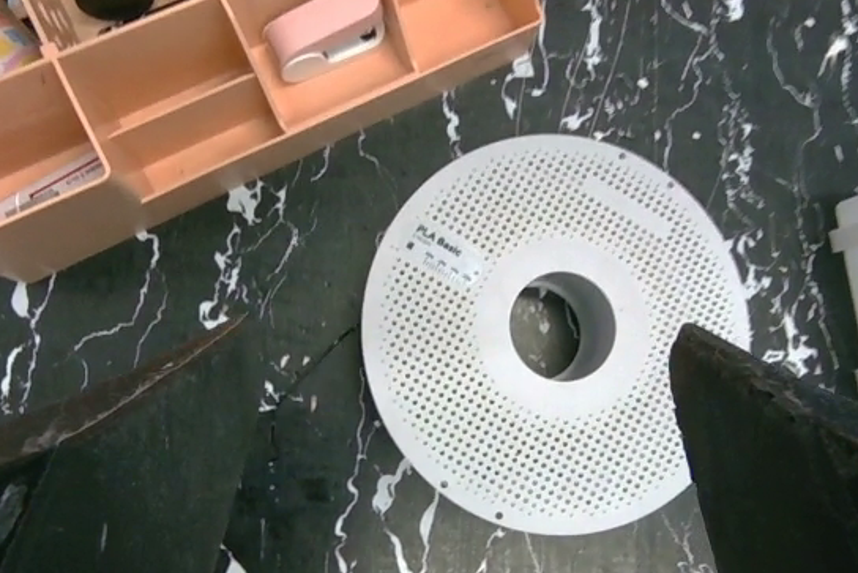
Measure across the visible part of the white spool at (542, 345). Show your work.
True span ~ 19.7 cm
Edges: (472, 513), (624, 150)
Apparent span = sqrt((624 - 472)**2 + (513 - 150)**2) = 394 px
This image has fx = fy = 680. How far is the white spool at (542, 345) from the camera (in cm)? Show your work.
Distance from the camera = focal length * true span / apparent span = 680 * 19.7 / 394 = 34.0 cm
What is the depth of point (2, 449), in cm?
8.0
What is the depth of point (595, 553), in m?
0.39
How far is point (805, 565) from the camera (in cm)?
8.9
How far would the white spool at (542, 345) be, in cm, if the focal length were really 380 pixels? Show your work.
Distance from the camera = focal length * true span / apparent span = 380 * 19.7 / 394 = 19.0 cm
